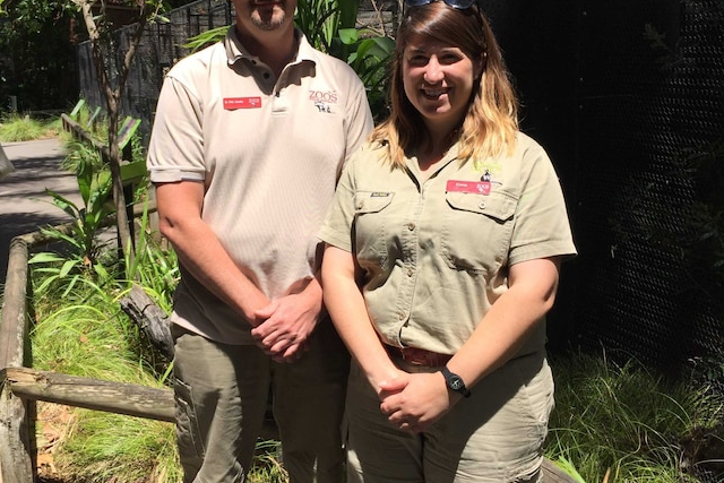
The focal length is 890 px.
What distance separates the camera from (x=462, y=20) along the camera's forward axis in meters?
2.12

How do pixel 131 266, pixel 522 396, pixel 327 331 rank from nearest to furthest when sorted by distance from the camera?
pixel 522 396
pixel 327 331
pixel 131 266

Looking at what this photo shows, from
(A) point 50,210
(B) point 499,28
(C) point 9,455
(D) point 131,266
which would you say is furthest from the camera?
(A) point 50,210

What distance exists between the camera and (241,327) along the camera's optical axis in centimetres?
252

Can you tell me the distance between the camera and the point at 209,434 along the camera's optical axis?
2.59 m

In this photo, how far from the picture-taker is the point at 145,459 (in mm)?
3920

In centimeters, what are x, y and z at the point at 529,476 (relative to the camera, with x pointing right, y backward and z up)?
(40, -216, -56)

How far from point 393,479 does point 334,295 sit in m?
0.47

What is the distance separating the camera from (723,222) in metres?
3.61

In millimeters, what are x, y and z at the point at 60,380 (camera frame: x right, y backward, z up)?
(-1212, -3560, -559)

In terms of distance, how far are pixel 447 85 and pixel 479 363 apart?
66cm

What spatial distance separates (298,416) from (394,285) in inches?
26.1

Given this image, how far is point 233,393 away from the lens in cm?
256

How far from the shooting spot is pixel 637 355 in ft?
13.5

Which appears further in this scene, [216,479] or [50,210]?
[50,210]

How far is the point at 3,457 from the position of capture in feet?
11.4

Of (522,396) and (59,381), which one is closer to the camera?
(522,396)

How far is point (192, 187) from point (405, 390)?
0.84m

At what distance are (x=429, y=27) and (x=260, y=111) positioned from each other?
0.56 metres

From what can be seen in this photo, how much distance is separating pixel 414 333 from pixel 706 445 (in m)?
2.08

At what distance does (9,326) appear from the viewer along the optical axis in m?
4.24

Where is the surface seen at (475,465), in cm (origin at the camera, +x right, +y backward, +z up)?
(26, -210, -52)

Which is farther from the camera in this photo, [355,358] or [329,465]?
[329,465]
